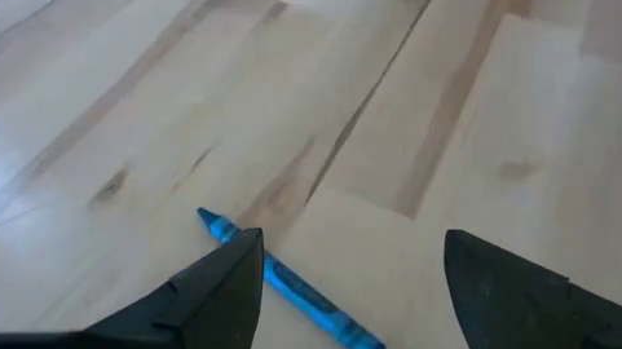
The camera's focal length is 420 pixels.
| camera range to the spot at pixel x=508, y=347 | 0.08m |
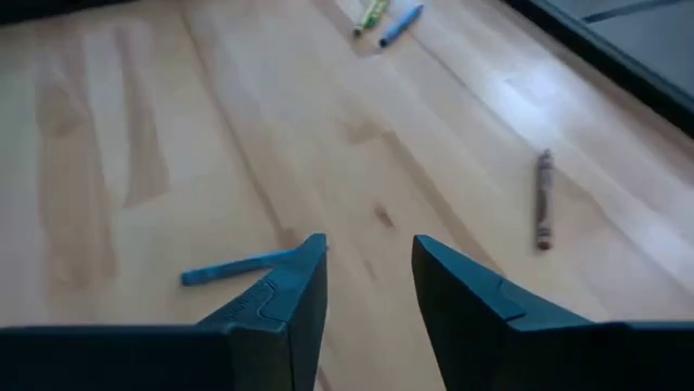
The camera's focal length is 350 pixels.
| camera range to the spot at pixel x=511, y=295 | 0.07m |
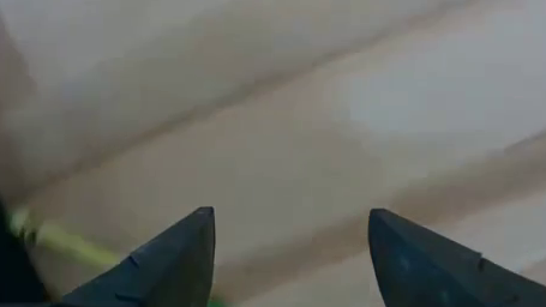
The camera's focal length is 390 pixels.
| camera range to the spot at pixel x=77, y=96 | 0.15m |
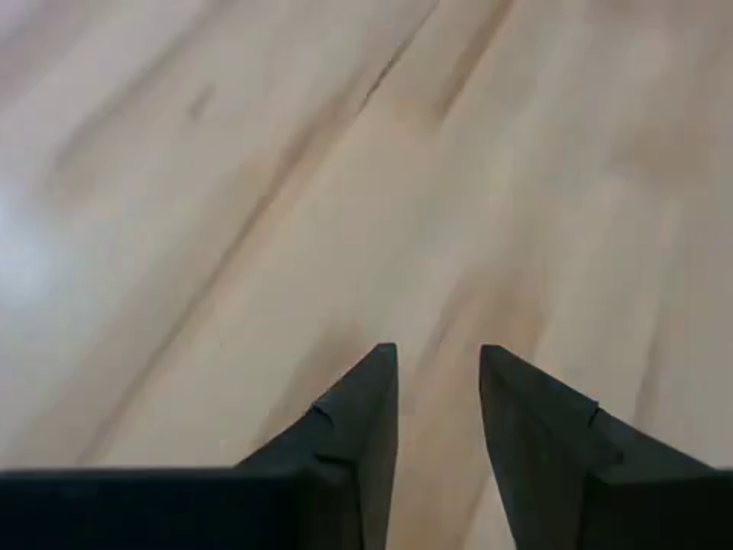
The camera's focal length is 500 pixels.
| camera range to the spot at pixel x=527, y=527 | 0.08m |
